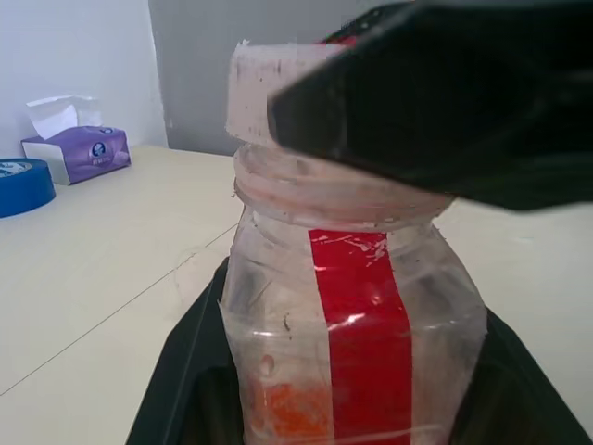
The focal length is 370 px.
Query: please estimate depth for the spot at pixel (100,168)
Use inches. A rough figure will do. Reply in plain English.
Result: The spot at pixel (100,168) has a depth from the camera of 23 inches.
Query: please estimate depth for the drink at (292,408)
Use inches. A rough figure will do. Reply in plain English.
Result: The drink at (292,408) has a depth from the camera of 2 inches.
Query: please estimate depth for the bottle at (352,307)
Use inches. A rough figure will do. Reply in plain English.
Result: The bottle at (352,307) has a depth from the camera of 2 inches.
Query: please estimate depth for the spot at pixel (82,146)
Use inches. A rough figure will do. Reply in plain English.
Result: The spot at pixel (82,146) has a depth from the camera of 22 inches.
